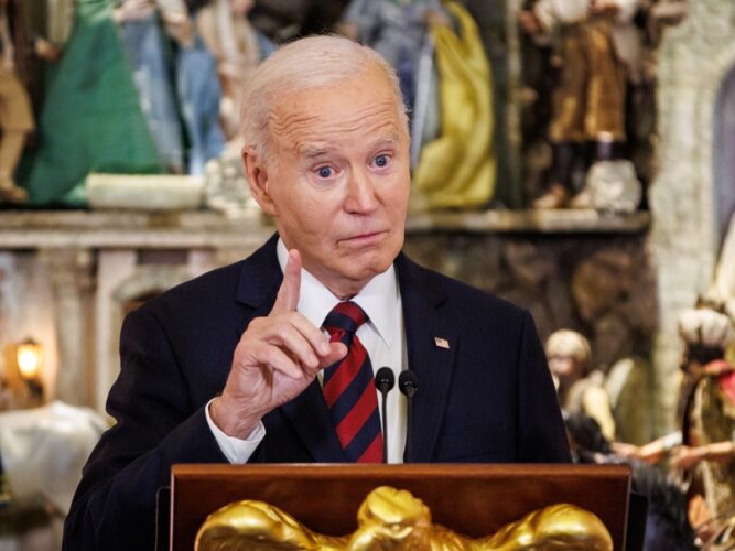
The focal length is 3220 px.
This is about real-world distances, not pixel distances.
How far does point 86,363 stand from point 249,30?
7.30 ft

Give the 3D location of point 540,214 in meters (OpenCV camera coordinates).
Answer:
(1.06, -0.37, 19.70)

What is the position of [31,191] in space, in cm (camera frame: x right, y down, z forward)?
(-203, -51, 1937)

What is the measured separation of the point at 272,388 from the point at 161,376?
29.2 inches

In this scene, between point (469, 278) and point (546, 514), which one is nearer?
point (546, 514)

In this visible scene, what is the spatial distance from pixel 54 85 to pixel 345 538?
1580 cm

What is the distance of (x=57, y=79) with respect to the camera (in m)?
19.6

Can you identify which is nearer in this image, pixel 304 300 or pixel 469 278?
pixel 304 300

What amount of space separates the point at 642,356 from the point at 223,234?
8.89 feet

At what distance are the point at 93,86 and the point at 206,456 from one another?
1497cm

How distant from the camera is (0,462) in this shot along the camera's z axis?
18.1m

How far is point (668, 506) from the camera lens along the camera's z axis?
12891mm

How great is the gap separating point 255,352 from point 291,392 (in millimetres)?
107

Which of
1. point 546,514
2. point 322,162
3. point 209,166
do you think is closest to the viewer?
point 546,514

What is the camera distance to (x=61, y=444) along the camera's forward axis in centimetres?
1830

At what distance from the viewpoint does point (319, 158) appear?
4.96 m

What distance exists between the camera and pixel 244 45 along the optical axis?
19.3m

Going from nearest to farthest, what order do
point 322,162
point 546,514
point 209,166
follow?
point 546,514
point 322,162
point 209,166

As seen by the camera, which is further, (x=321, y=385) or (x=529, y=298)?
(x=529, y=298)

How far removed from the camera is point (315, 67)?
5004mm

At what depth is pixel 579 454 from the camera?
1502cm

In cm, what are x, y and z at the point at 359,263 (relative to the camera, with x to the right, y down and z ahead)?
(-1, -2, 499)

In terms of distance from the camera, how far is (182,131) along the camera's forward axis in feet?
63.9
